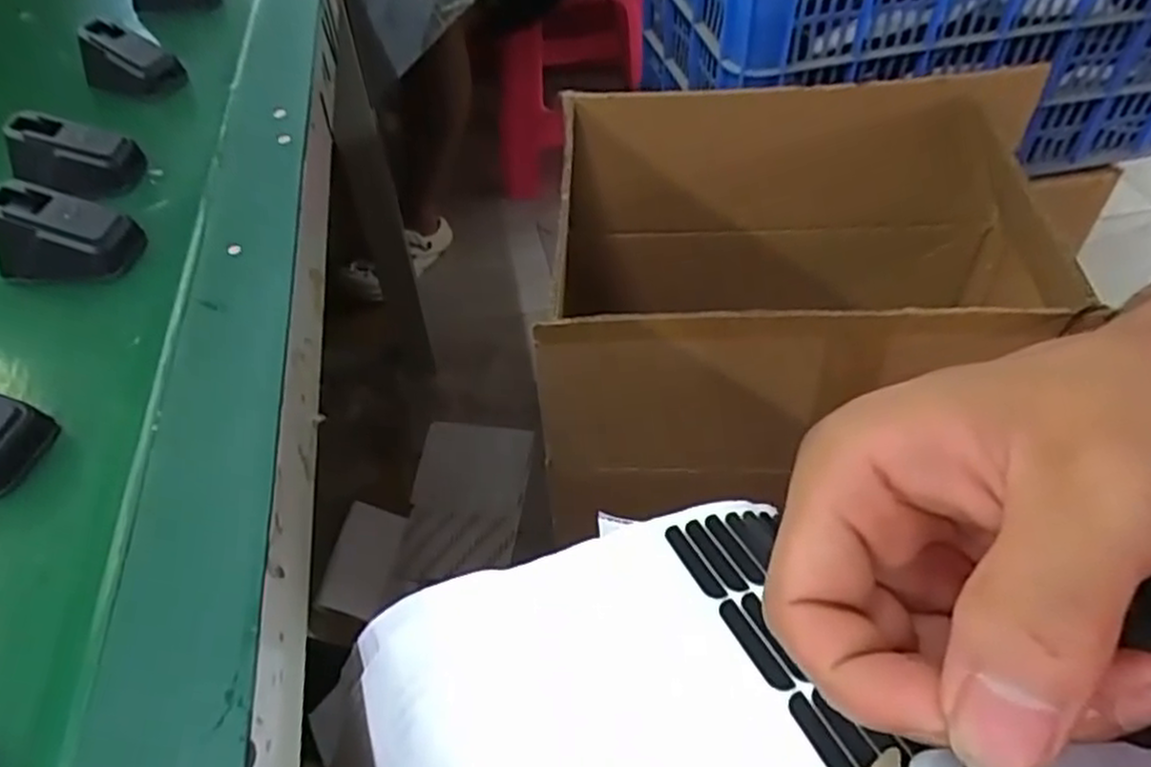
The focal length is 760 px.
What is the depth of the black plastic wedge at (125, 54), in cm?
55.2
